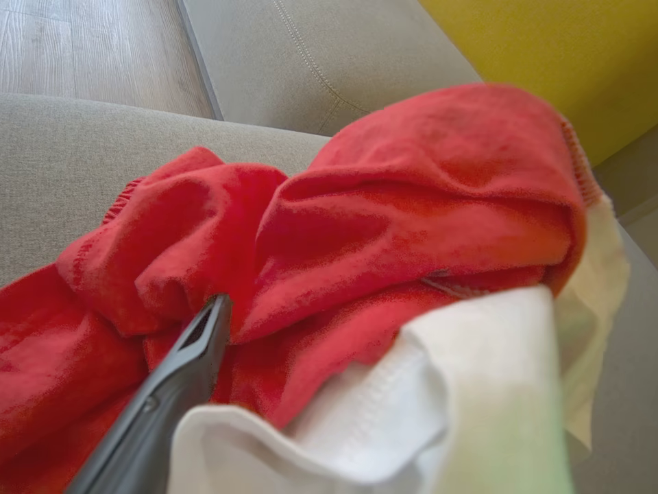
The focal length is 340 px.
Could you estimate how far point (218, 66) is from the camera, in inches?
26.5 in.
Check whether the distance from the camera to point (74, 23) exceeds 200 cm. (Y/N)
N.
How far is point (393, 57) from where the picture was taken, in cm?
63.8 cm.
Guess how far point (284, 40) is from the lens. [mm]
538 mm.
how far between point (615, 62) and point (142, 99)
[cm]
97.4 cm.
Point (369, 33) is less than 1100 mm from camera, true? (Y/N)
Y.
